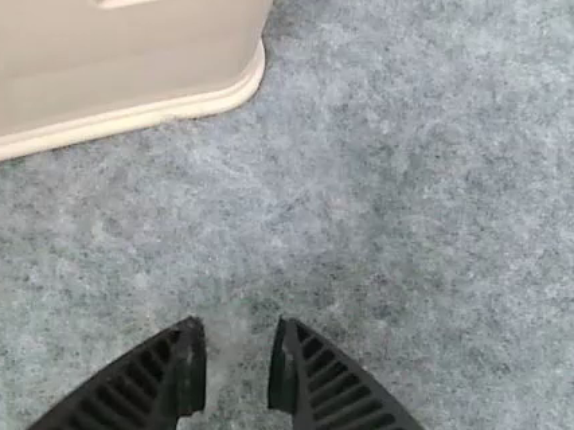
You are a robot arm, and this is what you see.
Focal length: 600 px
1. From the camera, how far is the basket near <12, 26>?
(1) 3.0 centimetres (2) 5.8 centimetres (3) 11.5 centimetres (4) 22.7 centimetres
(3)
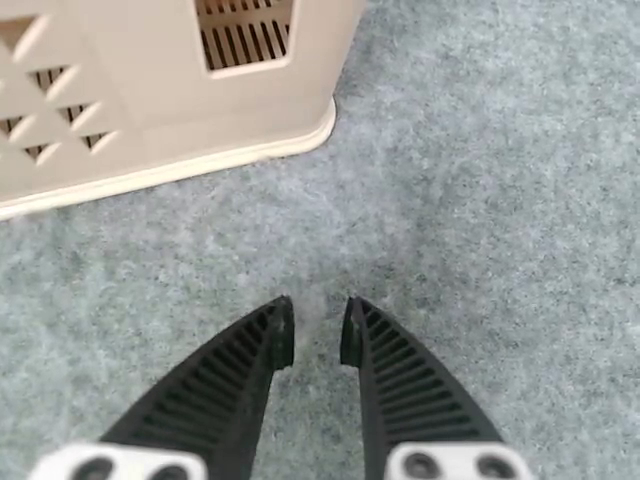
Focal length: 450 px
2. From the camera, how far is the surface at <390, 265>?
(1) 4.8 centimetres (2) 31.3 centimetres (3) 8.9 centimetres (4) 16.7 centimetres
(4)
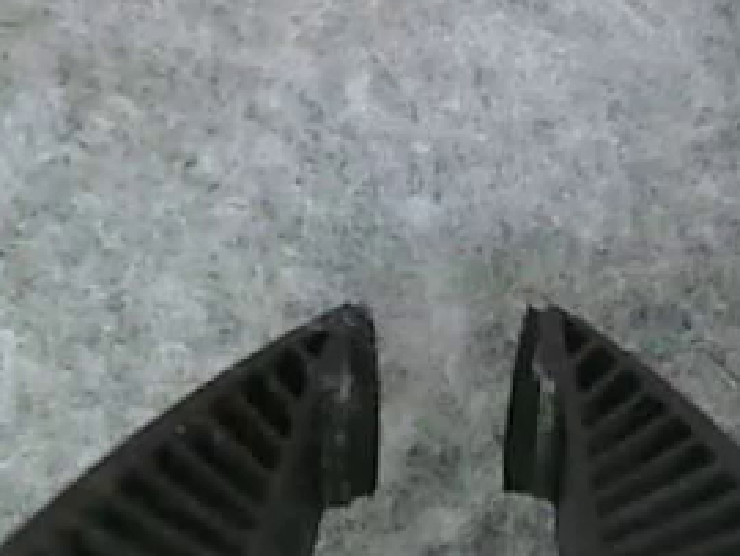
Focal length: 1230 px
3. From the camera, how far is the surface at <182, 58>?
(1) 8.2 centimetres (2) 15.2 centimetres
(2)
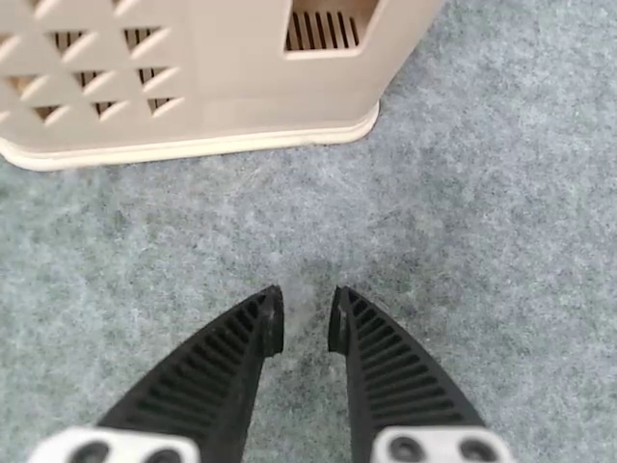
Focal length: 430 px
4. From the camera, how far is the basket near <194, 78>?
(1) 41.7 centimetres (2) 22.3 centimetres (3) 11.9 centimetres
(3)
